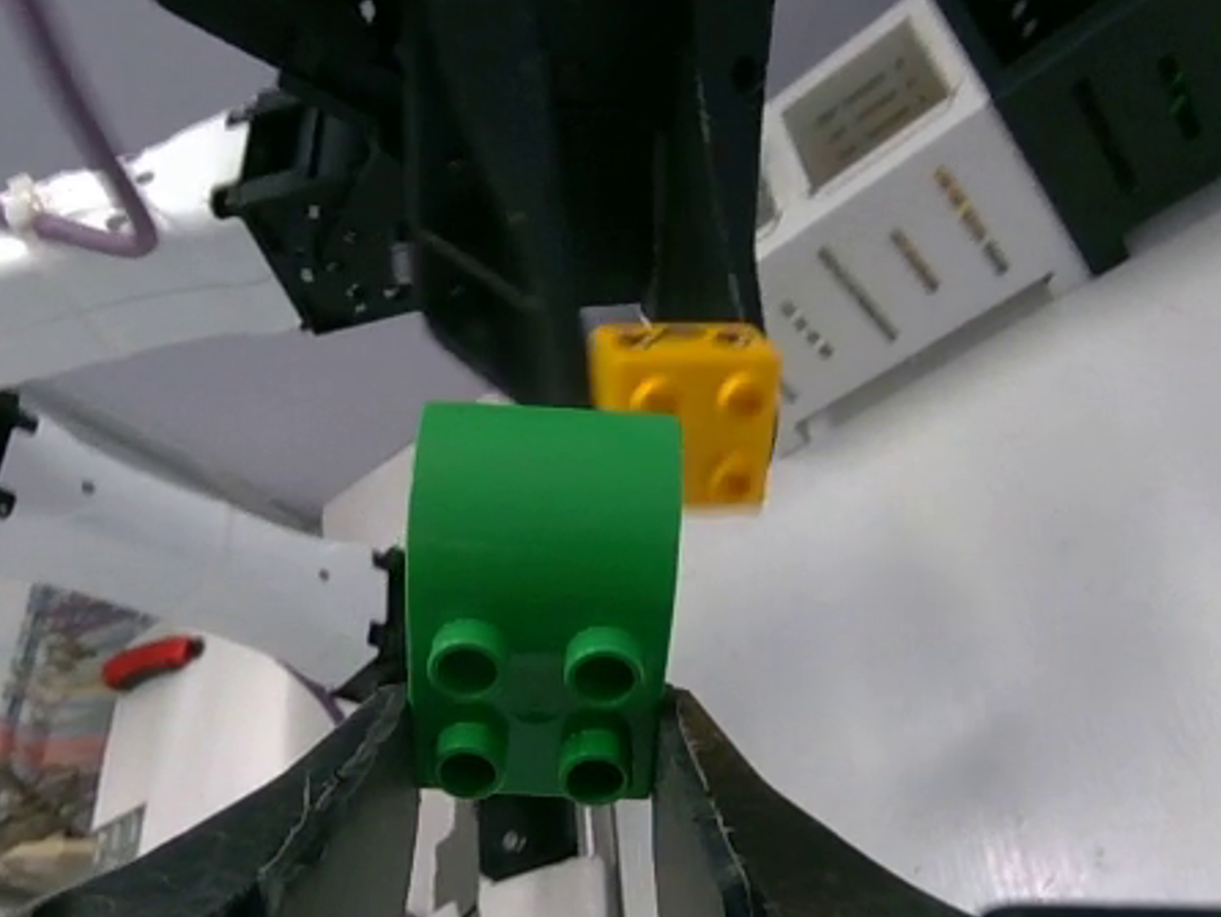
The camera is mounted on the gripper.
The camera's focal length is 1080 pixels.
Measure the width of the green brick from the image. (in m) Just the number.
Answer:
0.032
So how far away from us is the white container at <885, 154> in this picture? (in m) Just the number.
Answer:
0.486
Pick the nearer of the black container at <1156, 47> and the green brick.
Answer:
green brick
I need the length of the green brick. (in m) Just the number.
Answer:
0.051
